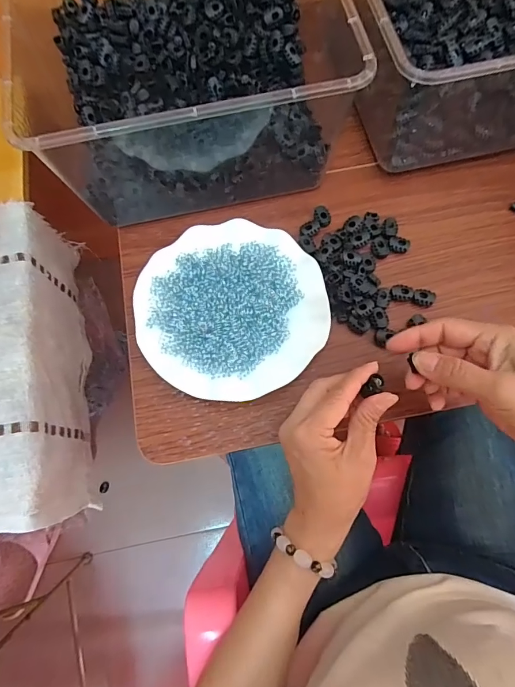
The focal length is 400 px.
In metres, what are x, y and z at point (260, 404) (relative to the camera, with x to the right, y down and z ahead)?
(0.003, 0.060, 0.384)

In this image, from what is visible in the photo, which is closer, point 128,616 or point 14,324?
point 14,324

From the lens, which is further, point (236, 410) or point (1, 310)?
point (1, 310)

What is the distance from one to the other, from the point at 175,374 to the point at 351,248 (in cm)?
22.3

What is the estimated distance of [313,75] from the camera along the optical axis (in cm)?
44.5

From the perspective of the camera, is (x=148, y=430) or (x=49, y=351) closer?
(x=148, y=430)

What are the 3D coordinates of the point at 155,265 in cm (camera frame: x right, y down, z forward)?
(-10.4, -7.9, 40.2)

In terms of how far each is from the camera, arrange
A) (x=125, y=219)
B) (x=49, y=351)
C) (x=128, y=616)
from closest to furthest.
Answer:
(x=125, y=219), (x=49, y=351), (x=128, y=616)

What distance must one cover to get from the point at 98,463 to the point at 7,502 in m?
0.48

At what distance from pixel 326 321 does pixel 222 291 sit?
105 mm

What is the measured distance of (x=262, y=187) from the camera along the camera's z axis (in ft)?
1.38

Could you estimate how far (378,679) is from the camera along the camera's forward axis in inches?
9.58

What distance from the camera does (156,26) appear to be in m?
0.43

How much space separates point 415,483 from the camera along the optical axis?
1.664ft

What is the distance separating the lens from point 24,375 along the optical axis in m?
0.42

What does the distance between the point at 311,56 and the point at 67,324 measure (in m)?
0.44

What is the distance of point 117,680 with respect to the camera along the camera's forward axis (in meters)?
0.74

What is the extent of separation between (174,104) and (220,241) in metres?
0.18

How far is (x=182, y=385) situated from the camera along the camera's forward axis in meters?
0.36

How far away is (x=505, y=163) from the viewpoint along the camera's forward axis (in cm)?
44.3

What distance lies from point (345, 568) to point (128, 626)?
0.59 m

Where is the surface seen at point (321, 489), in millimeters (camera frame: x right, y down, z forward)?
(48, 109, 297)

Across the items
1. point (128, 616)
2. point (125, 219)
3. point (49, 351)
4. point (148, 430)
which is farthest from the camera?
point (128, 616)
